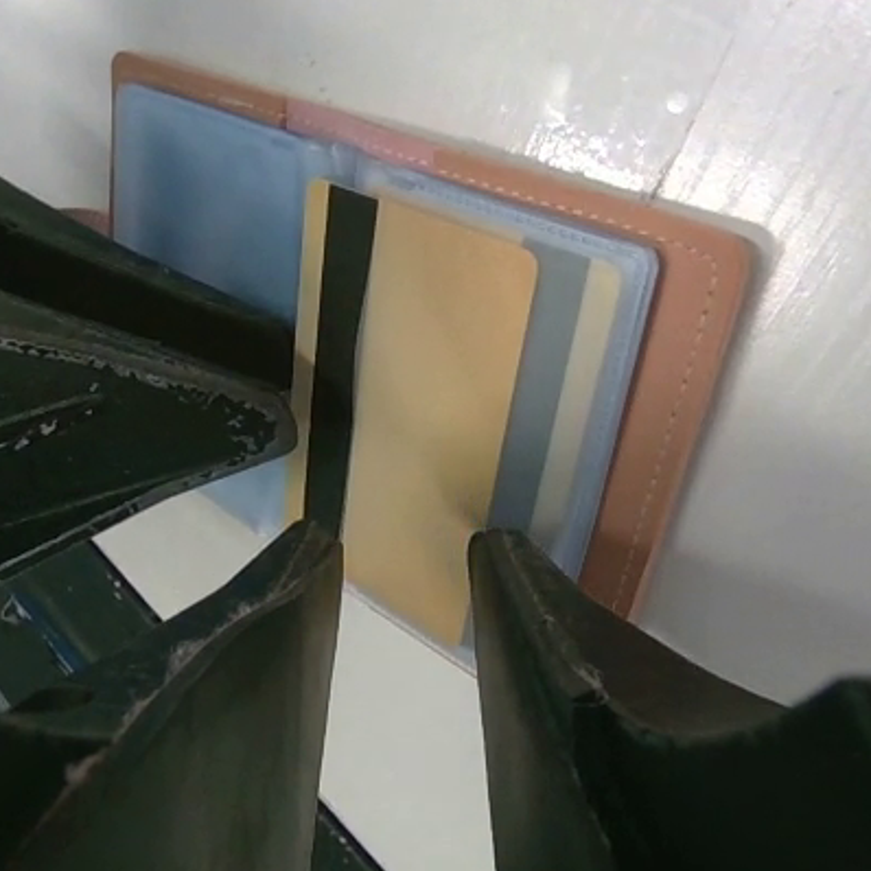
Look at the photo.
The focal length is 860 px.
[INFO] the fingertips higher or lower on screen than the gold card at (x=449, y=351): lower
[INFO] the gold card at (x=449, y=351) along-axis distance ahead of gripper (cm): 3.3
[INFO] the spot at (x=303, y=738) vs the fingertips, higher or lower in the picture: lower
